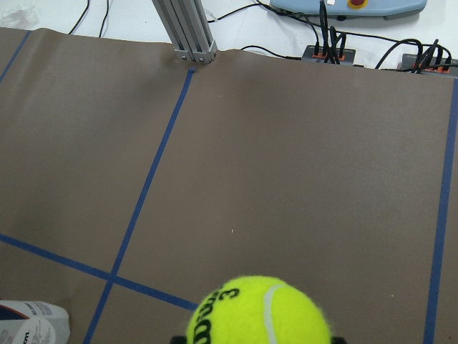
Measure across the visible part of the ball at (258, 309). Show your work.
Actual size ≈ 5.3 cm
Opposite edges: (196, 309), (319, 309)
Size in the image = 319 - 196 = 123 px
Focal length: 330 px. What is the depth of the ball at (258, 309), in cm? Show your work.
Depth = focal length * actual size / size in the image = 330 * 5.3 / 123 = 14.2 cm
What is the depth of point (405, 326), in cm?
37.3
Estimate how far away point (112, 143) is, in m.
0.55
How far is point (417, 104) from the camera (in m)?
0.47
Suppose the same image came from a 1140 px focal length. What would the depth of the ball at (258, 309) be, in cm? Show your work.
Depth = focal length * actual size / size in the image = 1140 * 5.3 / 123 = 49.1 cm
